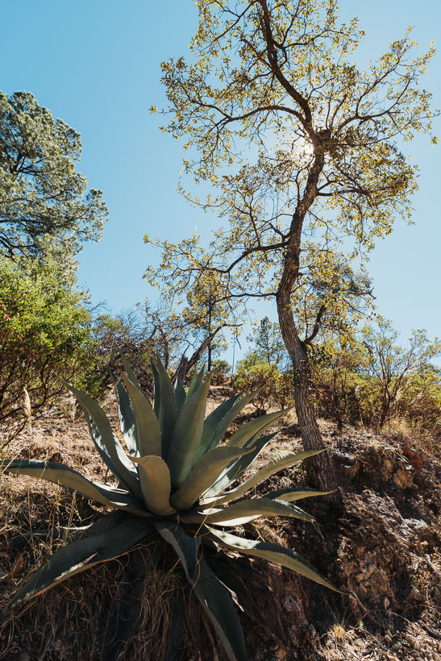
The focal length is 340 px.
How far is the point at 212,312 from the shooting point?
5008 mm

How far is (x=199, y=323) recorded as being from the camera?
16.0ft

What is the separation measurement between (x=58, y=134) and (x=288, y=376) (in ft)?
53.8

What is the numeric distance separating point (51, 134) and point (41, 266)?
321 inches

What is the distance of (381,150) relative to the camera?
4.53 metres

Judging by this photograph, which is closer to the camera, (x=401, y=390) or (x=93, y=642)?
(x=93, y=642)

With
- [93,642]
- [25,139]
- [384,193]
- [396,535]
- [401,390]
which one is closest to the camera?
[93,642]

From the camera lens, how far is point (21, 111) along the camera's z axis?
13594mm

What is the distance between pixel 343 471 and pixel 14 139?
668 inches

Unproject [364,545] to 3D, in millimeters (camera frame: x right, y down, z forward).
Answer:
(1152, 1725, 2762)

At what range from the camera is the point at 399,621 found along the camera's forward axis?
94.7 inches

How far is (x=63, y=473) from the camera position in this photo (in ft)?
5.75

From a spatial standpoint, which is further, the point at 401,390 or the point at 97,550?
the point at 401,390

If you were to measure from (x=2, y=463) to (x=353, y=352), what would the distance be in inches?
193

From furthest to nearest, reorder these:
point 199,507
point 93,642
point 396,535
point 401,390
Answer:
point 401,390 → point 396,535 → point 199,507 → point 93,642

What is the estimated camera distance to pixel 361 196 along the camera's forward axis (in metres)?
4.66

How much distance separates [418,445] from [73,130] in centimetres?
1754

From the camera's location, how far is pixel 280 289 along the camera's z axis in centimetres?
432

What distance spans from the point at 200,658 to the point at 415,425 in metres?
5.78

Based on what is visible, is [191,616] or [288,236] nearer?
[191,616]

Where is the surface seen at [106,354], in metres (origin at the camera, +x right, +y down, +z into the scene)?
(-2.27, 0.48, 6.88)

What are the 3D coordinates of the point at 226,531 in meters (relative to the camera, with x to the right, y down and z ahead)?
(0.05, 1.42, 2.43)

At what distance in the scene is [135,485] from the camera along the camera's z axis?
2.13 metres
